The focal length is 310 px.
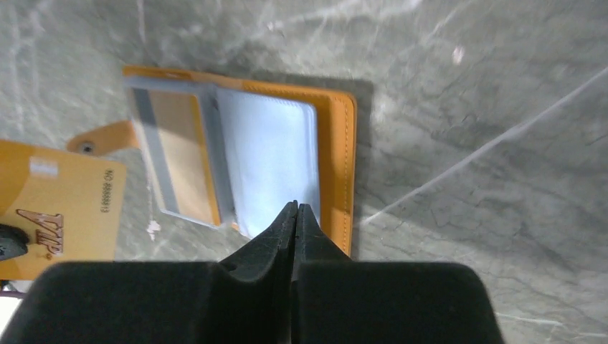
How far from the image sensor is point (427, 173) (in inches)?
5.26

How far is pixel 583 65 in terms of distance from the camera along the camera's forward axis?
94 millimetres

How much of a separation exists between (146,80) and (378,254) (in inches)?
6.35

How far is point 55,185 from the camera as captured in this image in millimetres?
134

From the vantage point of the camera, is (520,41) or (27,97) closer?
(520,41)

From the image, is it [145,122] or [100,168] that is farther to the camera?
[145,122]

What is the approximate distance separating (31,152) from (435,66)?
0.536ft

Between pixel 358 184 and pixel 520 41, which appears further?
pixel 358 184

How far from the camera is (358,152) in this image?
5.71 inches

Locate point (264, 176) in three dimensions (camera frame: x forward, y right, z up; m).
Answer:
(0.166, -0.024, -0.003)

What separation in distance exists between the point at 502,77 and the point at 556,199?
0.050 m

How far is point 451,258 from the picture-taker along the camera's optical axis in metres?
0.147

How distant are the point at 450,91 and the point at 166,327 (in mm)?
117

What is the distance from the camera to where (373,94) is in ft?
0.426

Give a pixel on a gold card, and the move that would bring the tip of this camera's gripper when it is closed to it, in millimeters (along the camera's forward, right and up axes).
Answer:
(57, 208), offset (-11, -107, 2)

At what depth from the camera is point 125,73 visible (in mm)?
199

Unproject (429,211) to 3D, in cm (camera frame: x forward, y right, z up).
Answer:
(14.1, 5.4, -1.9)

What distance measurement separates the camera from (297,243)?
0.093m
